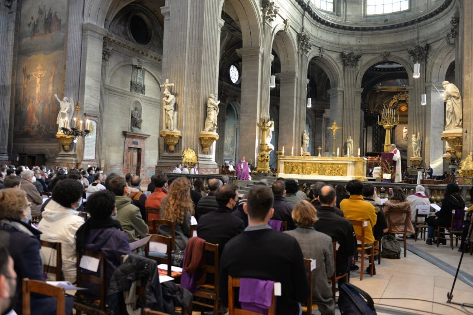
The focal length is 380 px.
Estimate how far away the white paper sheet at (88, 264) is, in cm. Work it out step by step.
Opposite edges: (80, 260), (98, 266)
True size ≈ 15.8 cm
Size in pixels = sqrt((98 - 80)^2 + (266 - 260)^2) = 19 px
Depth = focal length * true size / size in pixels = 380 * 15.8 / 19 = 316.0 cm
